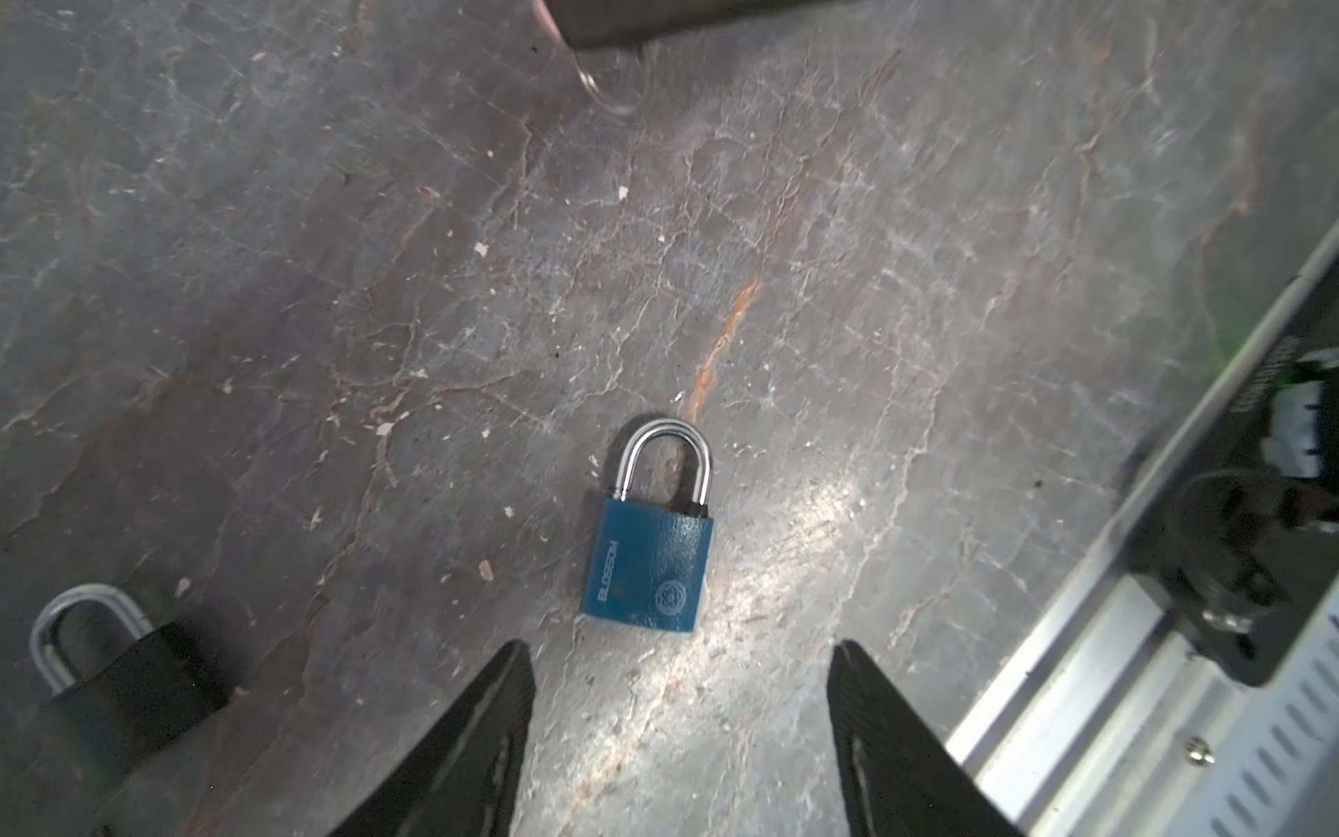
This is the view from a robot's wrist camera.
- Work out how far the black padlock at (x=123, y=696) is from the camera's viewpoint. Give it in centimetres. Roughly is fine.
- 13 centimetres
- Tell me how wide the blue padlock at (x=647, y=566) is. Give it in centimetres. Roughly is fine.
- 4 centimetres
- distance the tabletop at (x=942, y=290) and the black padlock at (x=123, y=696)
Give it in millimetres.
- 288 millimetres
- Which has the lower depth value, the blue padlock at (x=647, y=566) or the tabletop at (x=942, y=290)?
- the blue padlock
